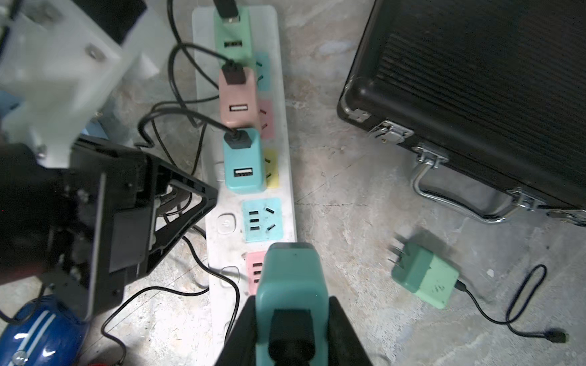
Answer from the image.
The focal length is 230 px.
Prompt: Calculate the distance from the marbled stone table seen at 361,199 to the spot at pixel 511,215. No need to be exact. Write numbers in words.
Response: fifteen centimetres

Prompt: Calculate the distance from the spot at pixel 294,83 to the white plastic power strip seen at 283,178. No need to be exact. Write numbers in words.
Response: ten centimetres

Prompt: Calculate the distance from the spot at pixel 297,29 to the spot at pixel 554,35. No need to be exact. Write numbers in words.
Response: twenty-three centimetres

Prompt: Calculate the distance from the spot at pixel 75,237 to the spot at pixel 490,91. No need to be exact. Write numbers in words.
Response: twenty-nine centimetres

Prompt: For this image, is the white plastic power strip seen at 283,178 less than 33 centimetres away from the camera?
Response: yes

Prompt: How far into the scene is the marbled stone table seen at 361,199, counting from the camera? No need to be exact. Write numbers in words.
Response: twenty-four centimetres

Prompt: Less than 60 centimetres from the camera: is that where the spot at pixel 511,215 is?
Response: yes

